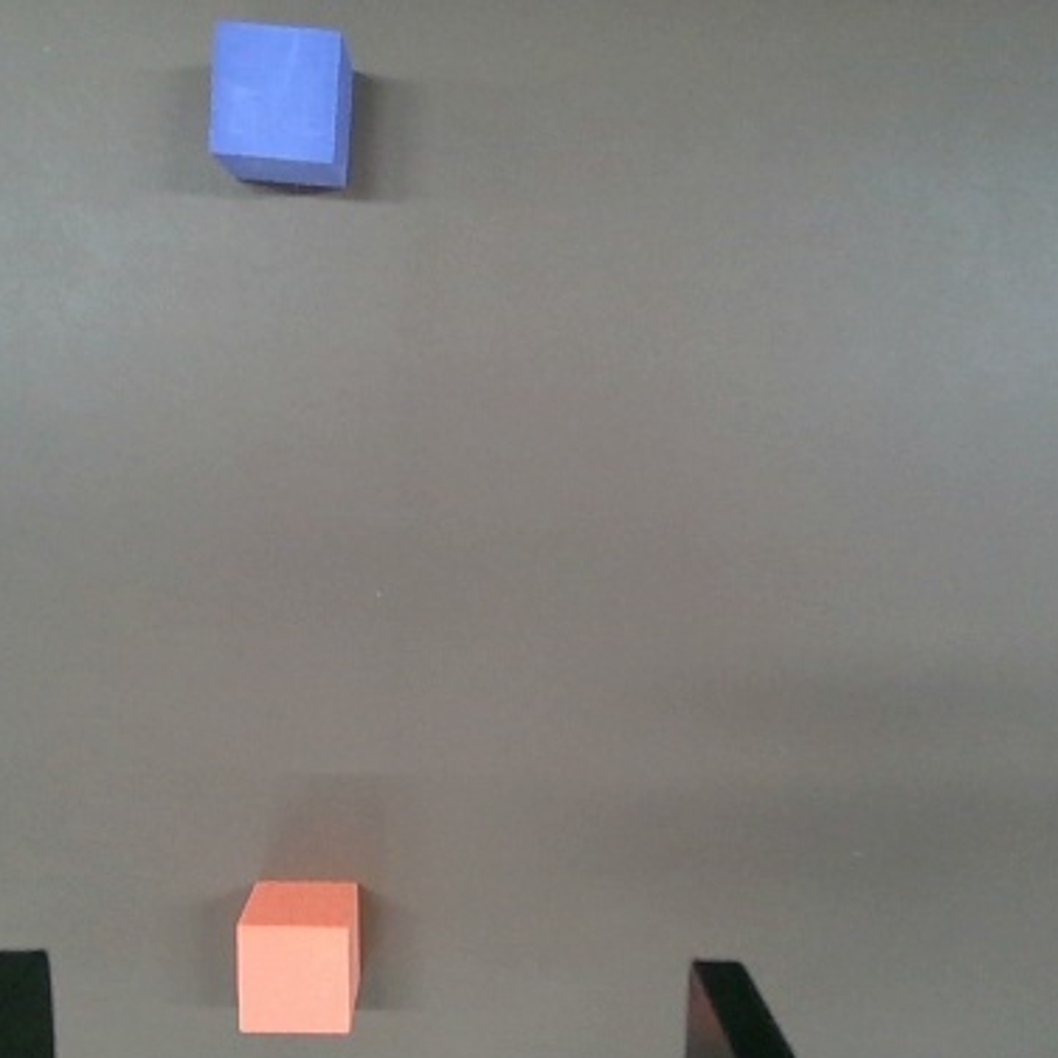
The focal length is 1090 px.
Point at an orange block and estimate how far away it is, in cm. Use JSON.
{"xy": [299, 955], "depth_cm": 58.6}
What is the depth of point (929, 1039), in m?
0.66
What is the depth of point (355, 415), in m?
0.59
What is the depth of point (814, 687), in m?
0.62
